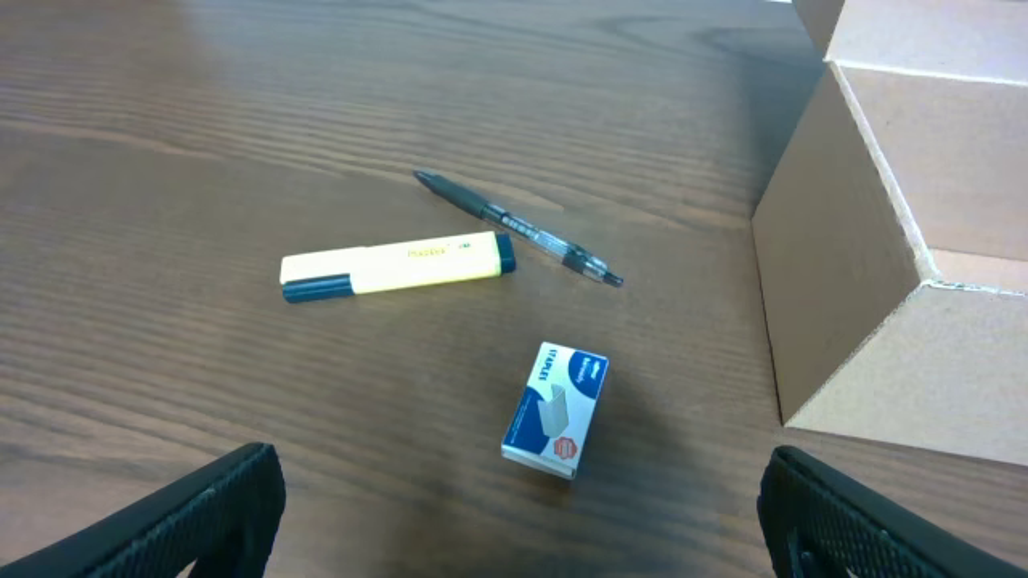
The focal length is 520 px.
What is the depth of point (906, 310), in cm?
15.7
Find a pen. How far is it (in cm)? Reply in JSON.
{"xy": [575, 257], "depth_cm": 27.9}
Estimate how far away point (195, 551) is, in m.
0.07
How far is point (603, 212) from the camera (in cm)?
31.0
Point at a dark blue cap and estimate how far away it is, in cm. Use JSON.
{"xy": [323, 288], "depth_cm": 25.6}
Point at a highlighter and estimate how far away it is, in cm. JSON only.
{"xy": [358, 270], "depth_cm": 25.9}
